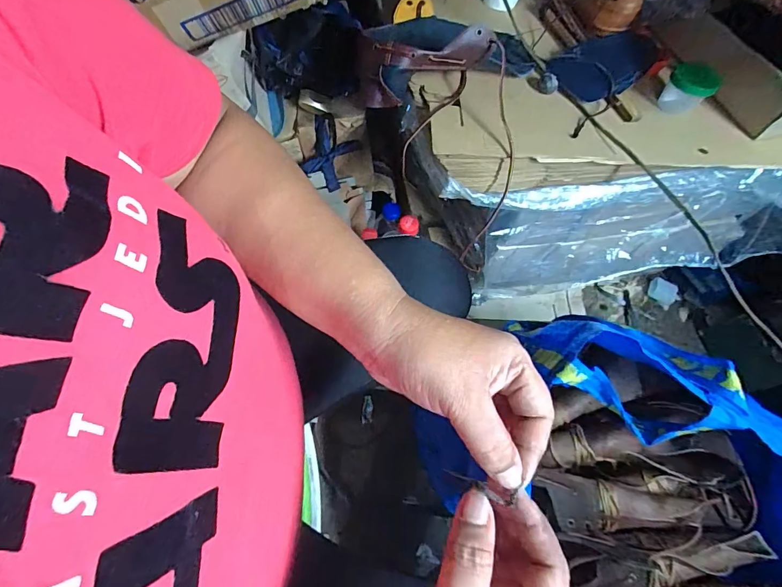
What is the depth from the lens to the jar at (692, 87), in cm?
49.8
